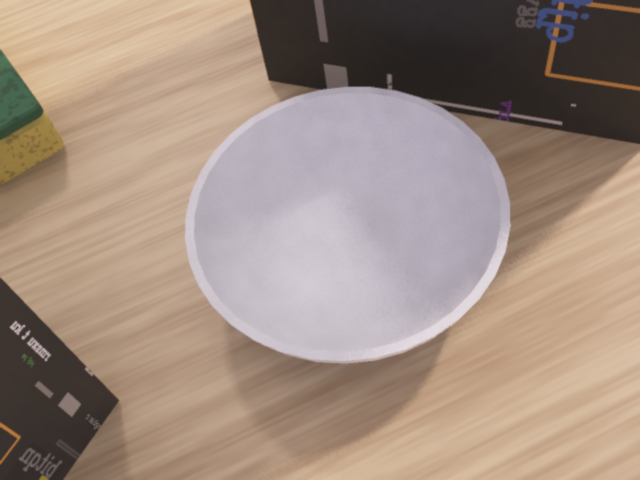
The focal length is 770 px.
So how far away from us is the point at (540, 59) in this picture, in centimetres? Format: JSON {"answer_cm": 27.1}
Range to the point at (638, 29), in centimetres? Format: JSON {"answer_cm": 24.8}
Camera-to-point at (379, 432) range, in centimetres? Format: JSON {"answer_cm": 24.6}
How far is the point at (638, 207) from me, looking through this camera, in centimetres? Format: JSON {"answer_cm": 27.8}
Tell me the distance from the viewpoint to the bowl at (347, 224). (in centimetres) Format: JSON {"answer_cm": 28.3}
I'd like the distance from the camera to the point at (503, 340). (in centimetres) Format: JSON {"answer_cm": 25.8}
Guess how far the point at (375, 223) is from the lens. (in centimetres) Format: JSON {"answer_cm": 28.2}
